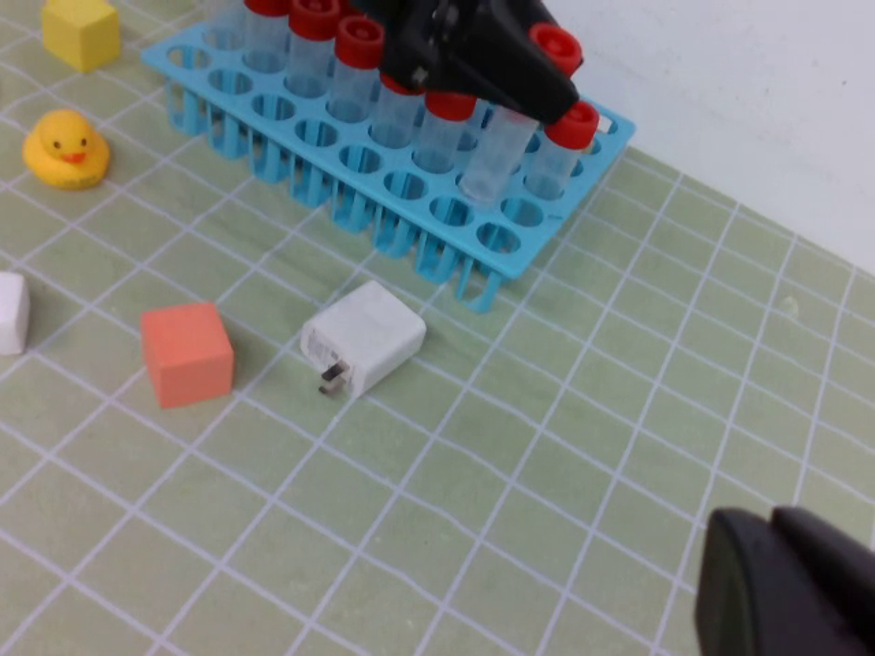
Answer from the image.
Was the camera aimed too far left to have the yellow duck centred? no
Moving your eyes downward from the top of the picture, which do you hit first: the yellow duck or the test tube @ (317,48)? the test tube
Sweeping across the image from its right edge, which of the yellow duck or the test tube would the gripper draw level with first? the test tube
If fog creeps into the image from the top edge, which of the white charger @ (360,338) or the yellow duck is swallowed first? the yellow duck
